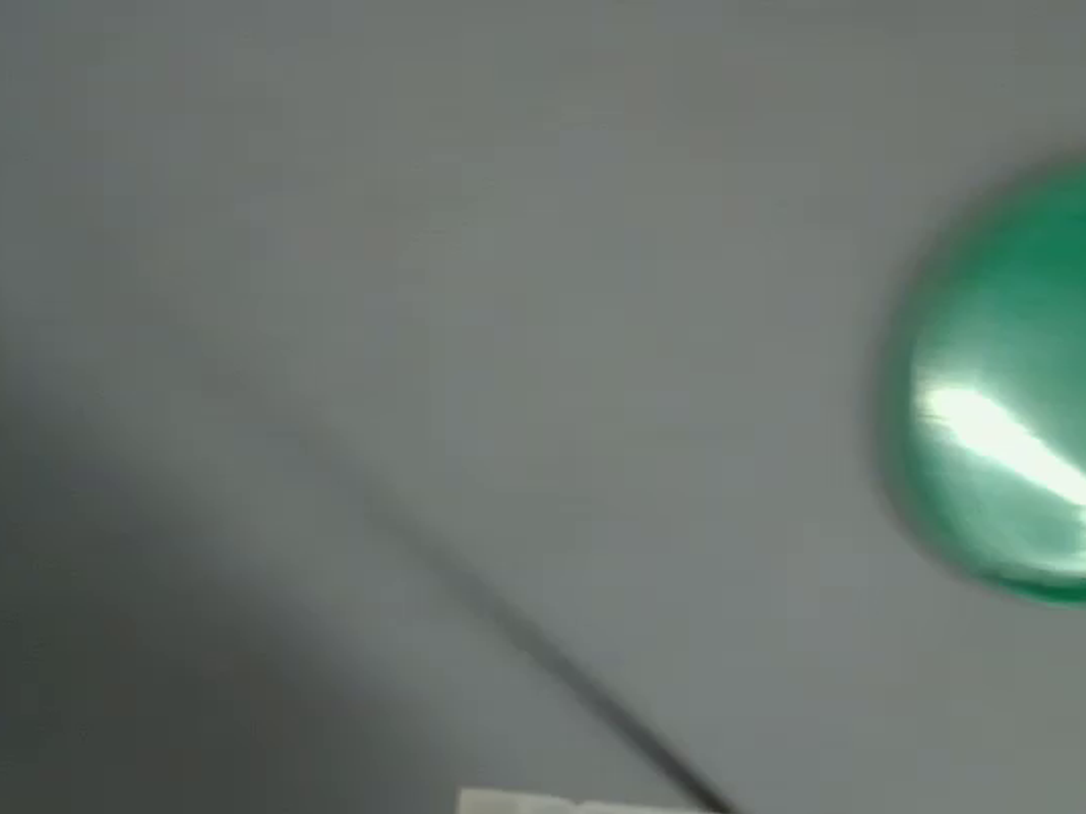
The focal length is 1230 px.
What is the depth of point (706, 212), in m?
0.24
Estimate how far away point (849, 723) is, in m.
0.27
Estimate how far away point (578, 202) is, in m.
0.24
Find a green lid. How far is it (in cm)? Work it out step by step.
Location: (1036, 375)
Edges: (1034, 188), (1034, 595)
Size in the image = 595 − 188 = 407 px
True size ≈ 8.6 cm
Depth = focal length × true size ÷ size in the image = 1230 × 8.6 ÷ 407 = 26.0 cm
